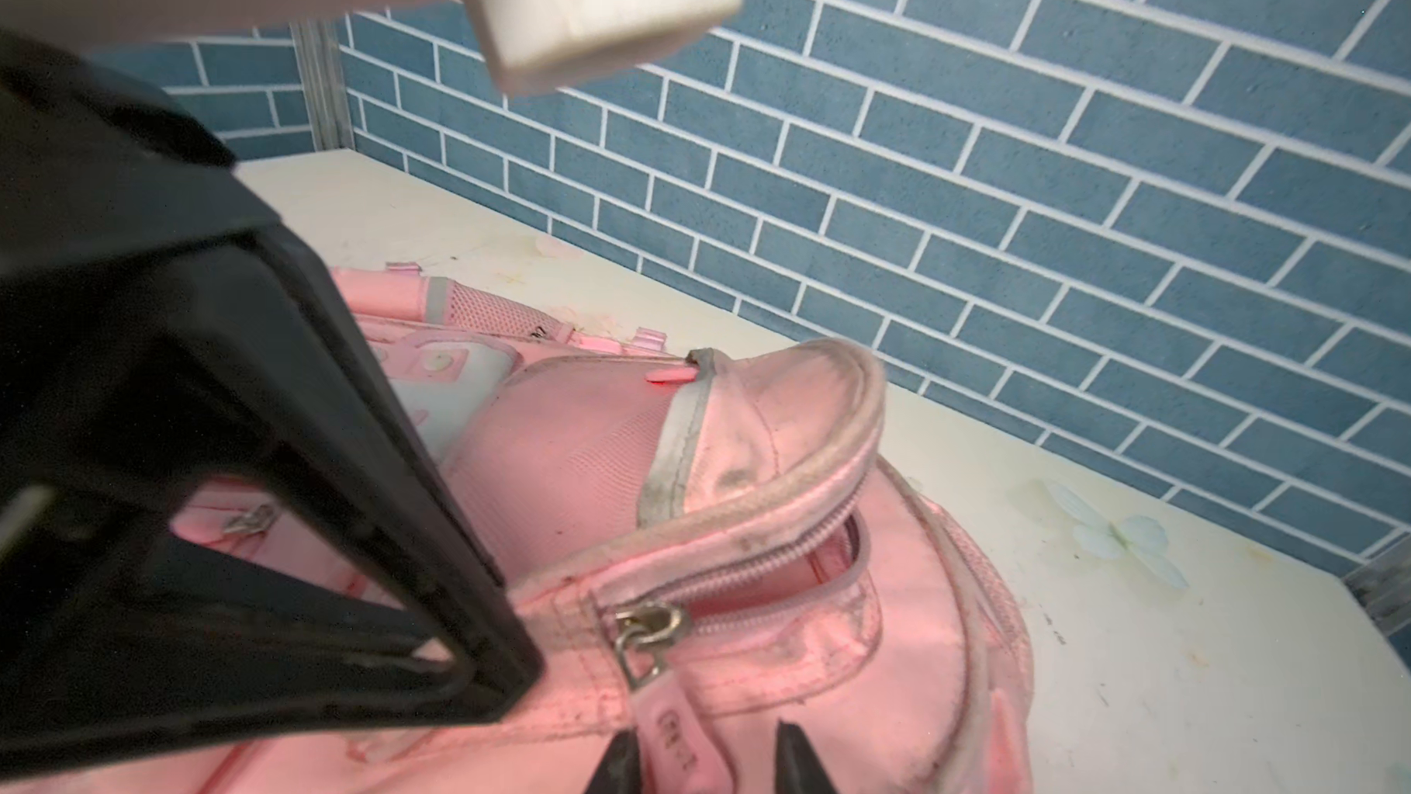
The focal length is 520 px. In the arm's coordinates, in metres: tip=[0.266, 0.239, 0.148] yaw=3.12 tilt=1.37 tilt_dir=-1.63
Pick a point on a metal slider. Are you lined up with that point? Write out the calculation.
Metal slider: at (653, 623)
Spot straight below the gripper: (692, 761)
Gap right in the image ~ -0.010 m
Gap up in the image ~ 0.016 m
Image right, in the arm's axes = (cos(yaw), sin(yaw)) = (cos(3.12), sin(3.12)) = (-1.000, 0.022)
Image up, in the arm's axes = (-sin(yaw), cos(yaw)) = (-0.022, -1.000)
Move = gap right * image right + gap up * image up = -0.010 * (-1.000, 0.022) + 0.016 * (-0.022, -1.000) = (0.010, -0.016) m
Goal = tip + move = (0.266, 0.239) + (0.010, -0.016) = (0.276, 0.223) m
Distance to move = sqrt(0.010**2 + (-0.016)**2) = 0.019 m
Lined up (within 0.02 m)? 0.019 < 0.02, so yes
